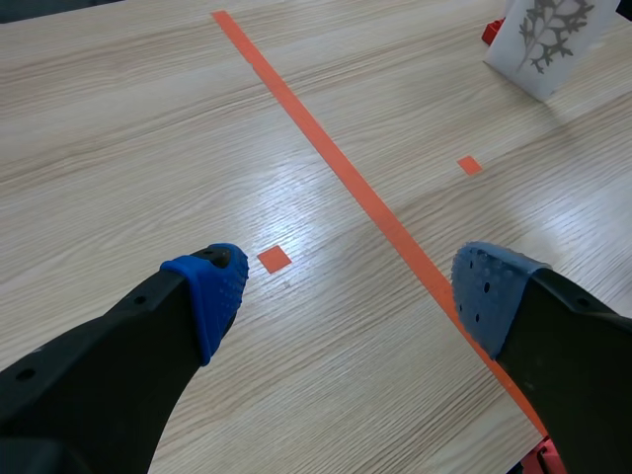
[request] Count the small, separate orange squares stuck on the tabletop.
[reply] There are two small orange squares.
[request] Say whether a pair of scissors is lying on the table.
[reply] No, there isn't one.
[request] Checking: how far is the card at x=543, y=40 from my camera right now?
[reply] The camera is 15.8 in from the card at x=543, y=40.
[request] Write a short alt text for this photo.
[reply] A gripper with blue-tipped fingers hovers over a light wood-grain table marked with orange tape.
